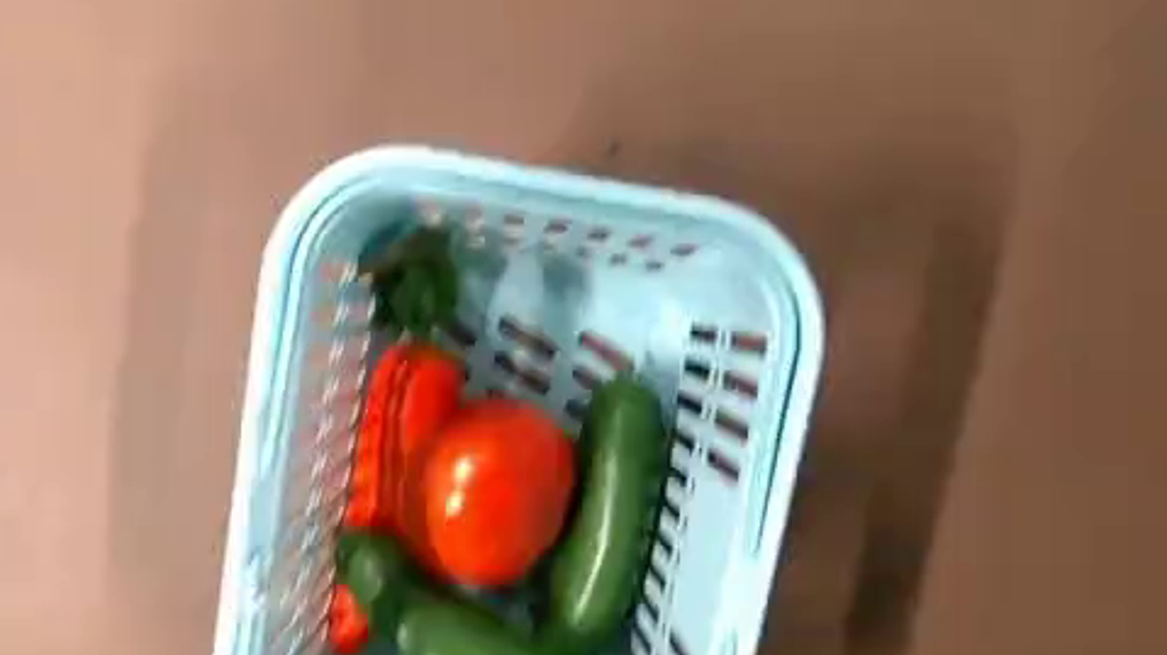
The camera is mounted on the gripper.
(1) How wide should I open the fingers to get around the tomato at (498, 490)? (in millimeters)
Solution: 72 mm
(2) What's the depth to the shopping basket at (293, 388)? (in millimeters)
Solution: 345 mm
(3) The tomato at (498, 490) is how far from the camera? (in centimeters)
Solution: 42.3 cm
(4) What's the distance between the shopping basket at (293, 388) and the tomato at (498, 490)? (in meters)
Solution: 0.115 m
